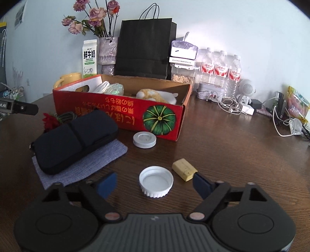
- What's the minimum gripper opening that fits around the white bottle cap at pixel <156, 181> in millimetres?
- Around 42 millimetres across.
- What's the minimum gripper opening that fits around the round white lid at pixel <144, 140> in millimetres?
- Around 40 millimetres across.
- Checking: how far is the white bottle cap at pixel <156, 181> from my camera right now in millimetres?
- I'd estimate 173 millimetres.
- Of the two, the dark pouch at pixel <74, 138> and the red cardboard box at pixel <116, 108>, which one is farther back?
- The red cardboard box is the more distant one.
